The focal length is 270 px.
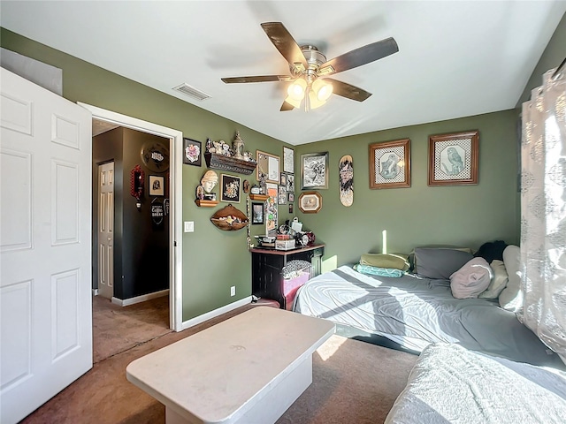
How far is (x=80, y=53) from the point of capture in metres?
2.04

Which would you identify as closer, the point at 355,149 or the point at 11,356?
the point at 11,356

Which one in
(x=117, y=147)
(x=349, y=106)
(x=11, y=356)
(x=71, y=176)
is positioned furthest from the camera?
(x=117, y=147)

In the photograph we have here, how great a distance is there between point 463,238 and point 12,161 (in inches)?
169

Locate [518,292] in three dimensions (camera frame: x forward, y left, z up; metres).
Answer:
(2.10, -1.84, -0.63)

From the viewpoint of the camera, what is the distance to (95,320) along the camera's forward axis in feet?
10.4

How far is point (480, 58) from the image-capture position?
2066 mm

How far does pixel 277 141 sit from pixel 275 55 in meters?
2.27

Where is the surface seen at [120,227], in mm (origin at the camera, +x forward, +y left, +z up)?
(3770, 2279, -217)

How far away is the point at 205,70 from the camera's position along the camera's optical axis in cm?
226

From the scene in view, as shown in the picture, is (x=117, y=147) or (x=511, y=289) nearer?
(x=511, y=289)

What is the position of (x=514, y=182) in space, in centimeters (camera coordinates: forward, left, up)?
(307, -264, 34)

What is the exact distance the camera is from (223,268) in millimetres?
3369

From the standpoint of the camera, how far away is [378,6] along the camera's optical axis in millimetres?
1556

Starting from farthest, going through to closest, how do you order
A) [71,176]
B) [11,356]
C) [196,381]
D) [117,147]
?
[117,147]
[71,176]
[11,356]
[196,381]

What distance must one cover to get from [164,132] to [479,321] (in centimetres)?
325

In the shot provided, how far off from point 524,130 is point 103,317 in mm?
4524

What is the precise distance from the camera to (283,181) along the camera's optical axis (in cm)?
439

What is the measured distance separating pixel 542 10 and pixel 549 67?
0.48 metres

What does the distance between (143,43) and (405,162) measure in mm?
3242

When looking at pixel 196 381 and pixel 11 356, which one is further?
pixel 11 356

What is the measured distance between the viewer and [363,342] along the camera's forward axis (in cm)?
263
